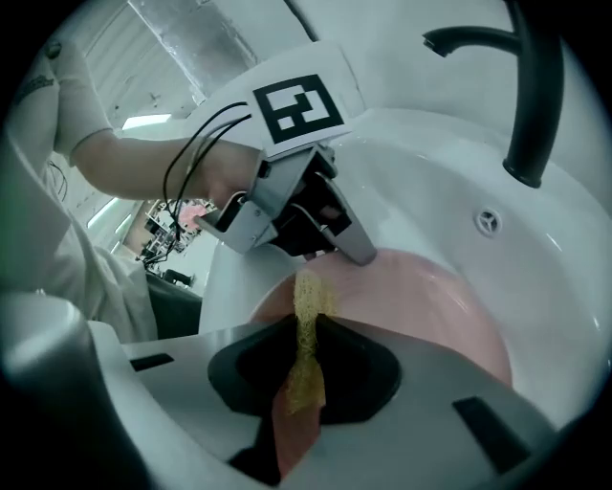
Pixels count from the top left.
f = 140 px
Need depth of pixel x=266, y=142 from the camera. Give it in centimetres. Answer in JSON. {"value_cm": 8.2}
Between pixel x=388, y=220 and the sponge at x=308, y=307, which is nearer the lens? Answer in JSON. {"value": "sponge at x=308, y=307"}
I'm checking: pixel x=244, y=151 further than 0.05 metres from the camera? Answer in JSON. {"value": true}
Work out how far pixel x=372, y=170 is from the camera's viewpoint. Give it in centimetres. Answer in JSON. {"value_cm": 23.6}
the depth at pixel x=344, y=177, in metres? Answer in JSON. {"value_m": 0.272}
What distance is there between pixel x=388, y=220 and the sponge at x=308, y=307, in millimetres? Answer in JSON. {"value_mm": 203}
